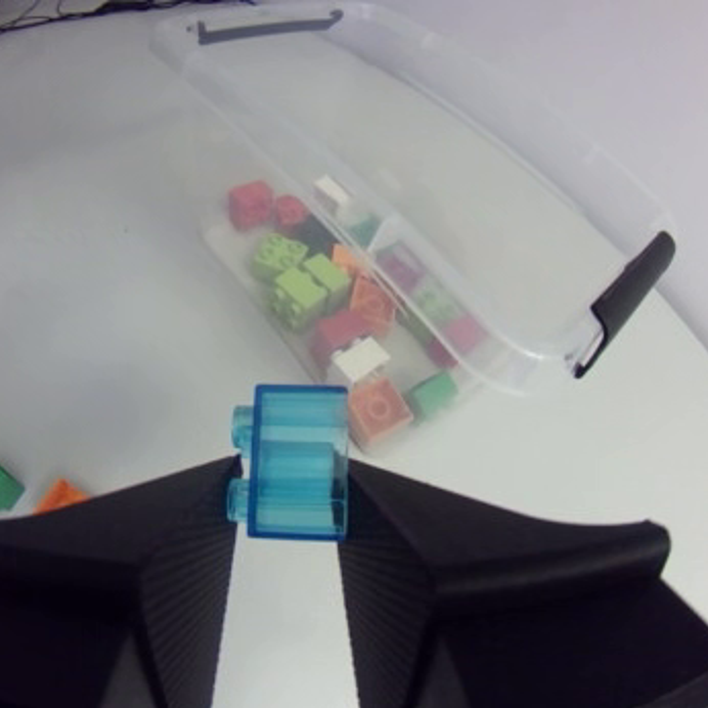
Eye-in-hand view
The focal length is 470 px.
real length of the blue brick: 1.3 in
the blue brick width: 0.8 in
